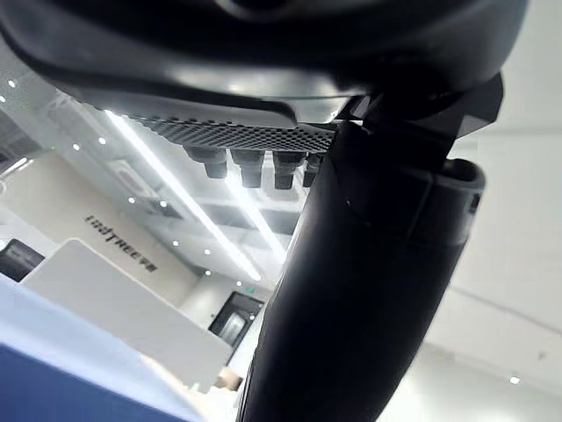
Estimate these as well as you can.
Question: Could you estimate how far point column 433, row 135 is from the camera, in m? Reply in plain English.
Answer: The image puts point column 433, row 135 at a depth of 0.047 meters.

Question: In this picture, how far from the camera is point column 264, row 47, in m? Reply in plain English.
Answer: The camera sees point column 264, row 47 at a depth of 0.037 meters.

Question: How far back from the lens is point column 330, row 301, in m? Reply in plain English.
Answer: Looking through the camera, point column 330, row 301 is about 0.050 meters away.

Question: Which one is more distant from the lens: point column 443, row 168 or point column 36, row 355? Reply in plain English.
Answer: Of point column 443, row 168 and point column 36, row 355, the one with the larger depth is point column 36, row 355.

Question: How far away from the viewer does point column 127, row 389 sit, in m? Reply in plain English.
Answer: From the look of it, point column 127, row 389 is 0.116 meters from the camera.

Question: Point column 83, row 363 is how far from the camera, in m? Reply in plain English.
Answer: The image puts point column 83, row 363 at a depth of 0.114 meters.

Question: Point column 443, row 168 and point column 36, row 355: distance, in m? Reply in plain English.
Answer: The vector from point column 443, row 168 to point column 36, row 355 has a length of 0.134 meters.

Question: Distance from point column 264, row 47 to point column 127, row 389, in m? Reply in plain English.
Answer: Point column 127, row 389 and point column 264, row 47 sit about 0.143 meters from each other.

